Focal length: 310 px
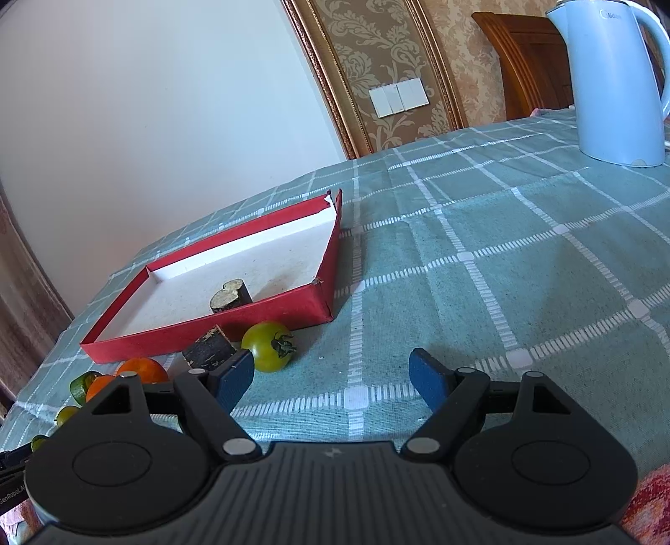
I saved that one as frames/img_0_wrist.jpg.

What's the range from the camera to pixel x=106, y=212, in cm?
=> 82.4 cm.
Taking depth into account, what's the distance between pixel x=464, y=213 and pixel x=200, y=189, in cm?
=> 82.4 cm.
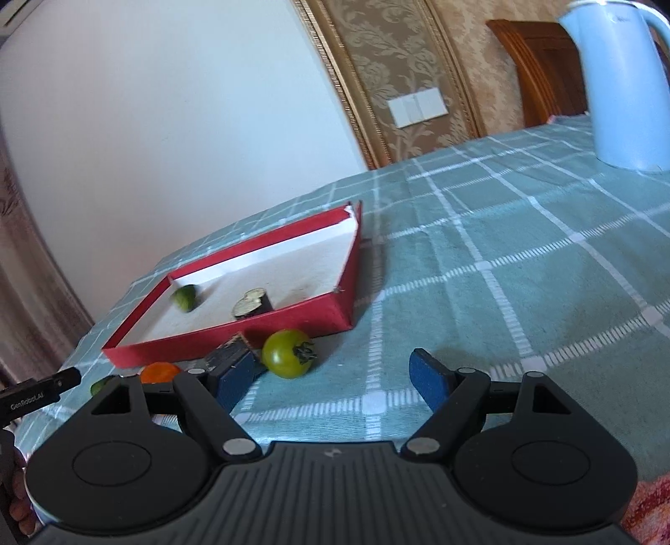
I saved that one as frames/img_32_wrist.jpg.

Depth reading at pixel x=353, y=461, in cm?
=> 5.2 cm.
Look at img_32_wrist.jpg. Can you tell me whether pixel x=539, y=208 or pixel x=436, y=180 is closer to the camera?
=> Pixel x=539, y=208.
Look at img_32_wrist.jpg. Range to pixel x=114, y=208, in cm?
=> 85.9 cm.
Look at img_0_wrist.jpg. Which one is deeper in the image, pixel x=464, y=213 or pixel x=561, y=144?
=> Pixel x=561, y=144.
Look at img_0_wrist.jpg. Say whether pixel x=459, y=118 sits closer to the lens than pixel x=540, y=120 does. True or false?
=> False.
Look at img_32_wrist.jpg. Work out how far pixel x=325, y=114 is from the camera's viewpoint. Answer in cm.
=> 84.5 cm.
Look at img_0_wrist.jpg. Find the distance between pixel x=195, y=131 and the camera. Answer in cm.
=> 79.0 cm.
